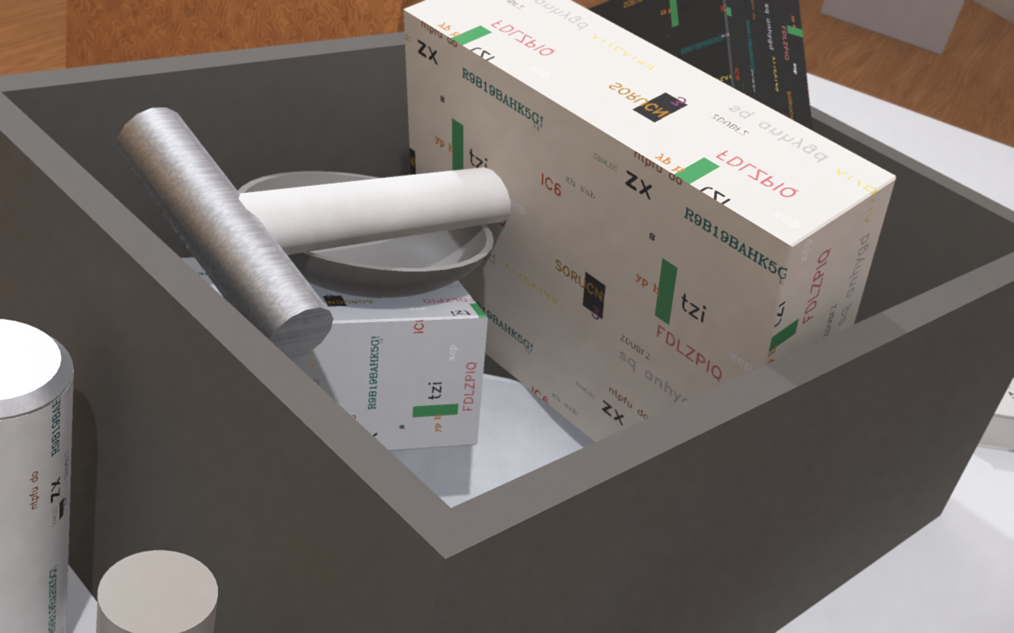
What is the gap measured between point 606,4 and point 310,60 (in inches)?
5.67

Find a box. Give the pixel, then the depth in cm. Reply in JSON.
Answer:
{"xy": [634, 208], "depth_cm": 47.1}

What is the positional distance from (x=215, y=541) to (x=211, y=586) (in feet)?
0.279

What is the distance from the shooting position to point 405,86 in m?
0.627

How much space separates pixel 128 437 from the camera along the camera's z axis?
435 millimetres

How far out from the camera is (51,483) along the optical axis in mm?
412

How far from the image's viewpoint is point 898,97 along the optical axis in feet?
10.694

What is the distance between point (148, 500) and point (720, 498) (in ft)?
0.660

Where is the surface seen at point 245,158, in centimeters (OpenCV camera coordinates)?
(-12.4, -7.5, 57.9)

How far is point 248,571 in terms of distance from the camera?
393 millimetres

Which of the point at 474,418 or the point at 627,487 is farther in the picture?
the point at 474,418

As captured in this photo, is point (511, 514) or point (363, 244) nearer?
point (511, 514)

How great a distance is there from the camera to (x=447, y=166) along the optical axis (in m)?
0.561

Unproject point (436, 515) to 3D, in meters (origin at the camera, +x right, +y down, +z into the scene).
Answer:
(-0.019, 0.053, 0.326)

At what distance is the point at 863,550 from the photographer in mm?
592

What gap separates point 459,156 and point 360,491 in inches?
9.70

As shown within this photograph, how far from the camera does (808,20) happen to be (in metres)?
3.702

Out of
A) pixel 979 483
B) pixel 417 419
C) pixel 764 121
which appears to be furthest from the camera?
pixel 979 483
